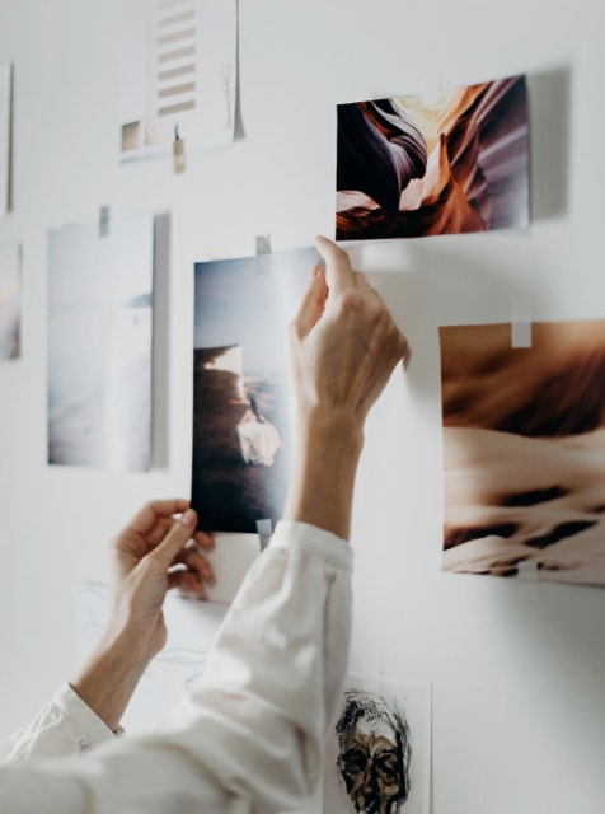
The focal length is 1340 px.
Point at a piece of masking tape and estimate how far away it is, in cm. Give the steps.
Position in the image: (178, 153)
Edges: (177, 125), (179, 172)
Size in the image = √((179 − 177)² + (172 − 125)²) = 47 px
Actual size ≈ 3.7 cm
Distance from the camera = focal length × actual size ÷ size in the image = 1340 × 3.7 ÷ 47 = 105.5 cm
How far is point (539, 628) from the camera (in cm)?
90.2
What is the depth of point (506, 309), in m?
0.910
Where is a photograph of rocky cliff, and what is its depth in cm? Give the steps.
Position in the image: (243, 387)
Edges: (233, 529), (253, 257)
Size in the image = √((253 − 233)² + (529 − 257)²) = 273 px
Actual size ≈ 20.6 cm
Distance from the camera = focal length × actual size ÷ size in the image = 1340 × 20.6 ÷ 273 = 101.1 cm
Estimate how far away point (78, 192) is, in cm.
111.9
